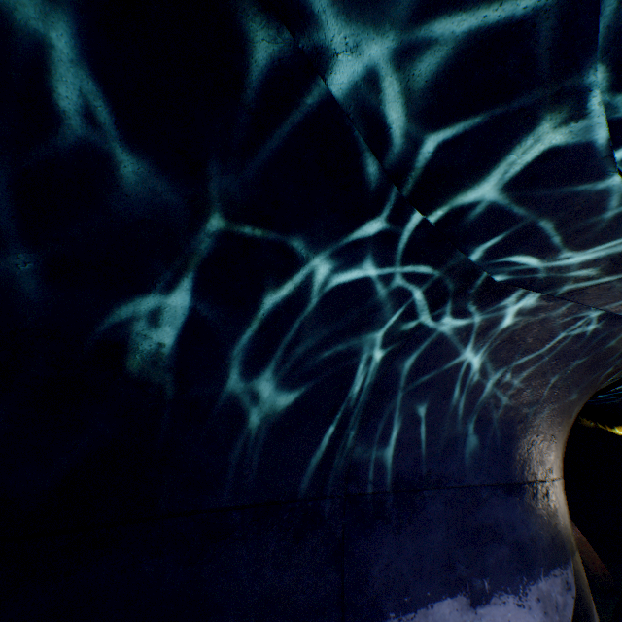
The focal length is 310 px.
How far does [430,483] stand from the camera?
3320 millimetres

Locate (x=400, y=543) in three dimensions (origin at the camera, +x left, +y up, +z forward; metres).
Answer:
(-0.87, -2.24, 2.99)

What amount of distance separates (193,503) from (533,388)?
386 cm

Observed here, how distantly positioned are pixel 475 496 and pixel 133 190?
14.1ft

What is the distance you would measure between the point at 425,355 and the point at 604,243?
1.54 m

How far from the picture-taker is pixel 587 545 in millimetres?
6035

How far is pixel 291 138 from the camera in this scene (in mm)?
1367

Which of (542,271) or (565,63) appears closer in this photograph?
(565,63)

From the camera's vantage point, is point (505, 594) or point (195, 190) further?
point (505, 594)

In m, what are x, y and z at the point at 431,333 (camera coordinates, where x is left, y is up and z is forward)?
(-1.11, -0.21, 2.88)

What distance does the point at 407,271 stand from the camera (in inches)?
88.9

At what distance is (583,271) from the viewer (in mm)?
2312

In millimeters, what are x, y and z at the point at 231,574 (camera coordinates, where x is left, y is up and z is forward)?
(528, -1760, 2074)

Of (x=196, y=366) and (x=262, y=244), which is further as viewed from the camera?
(x=196, y=366)

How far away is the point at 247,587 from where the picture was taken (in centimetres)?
212

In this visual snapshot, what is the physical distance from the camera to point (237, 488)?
2193 millimetres

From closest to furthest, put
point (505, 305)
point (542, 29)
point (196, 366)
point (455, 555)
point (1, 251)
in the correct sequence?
point (542, 29) → point (1, 251) → point (196, 366) → point (505, 305) → point (455, 555)

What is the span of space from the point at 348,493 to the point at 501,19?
3.24 m

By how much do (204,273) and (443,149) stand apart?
1.29 m

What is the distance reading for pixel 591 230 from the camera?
1.90 m

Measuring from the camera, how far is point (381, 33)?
3.28ft

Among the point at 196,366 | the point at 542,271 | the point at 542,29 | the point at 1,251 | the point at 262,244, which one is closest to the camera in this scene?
the point at 542,29

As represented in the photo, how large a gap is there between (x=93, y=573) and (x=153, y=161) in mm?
2011
